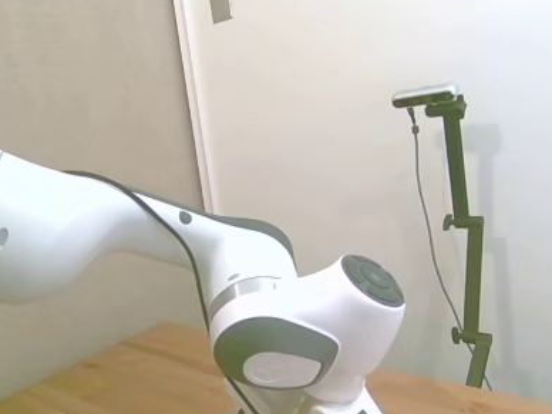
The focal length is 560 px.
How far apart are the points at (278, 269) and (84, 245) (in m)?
0.18
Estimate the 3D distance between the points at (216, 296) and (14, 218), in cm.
20.2
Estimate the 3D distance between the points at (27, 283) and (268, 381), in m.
0.22
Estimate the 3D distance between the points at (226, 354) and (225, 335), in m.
0.02
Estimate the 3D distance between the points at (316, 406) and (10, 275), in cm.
31.6
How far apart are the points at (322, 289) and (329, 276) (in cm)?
1.5
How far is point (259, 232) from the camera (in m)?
0.56
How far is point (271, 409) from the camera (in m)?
0.63
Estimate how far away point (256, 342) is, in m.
0.47
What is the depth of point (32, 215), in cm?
38.0
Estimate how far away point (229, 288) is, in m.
0.51
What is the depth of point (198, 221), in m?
0.54
